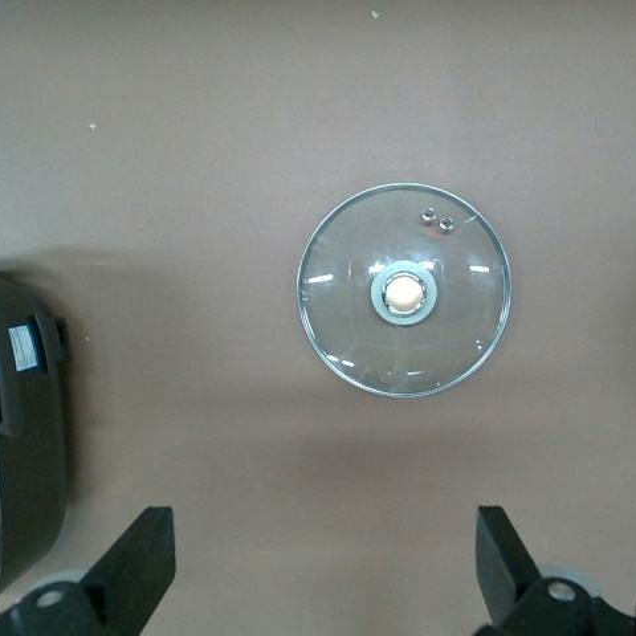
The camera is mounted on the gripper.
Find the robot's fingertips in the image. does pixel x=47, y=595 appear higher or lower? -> lower
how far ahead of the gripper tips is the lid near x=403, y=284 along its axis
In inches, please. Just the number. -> 15.0
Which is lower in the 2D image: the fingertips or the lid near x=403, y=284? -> the fingertips
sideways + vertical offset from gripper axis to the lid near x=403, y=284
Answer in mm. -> right by 56 / up by 71
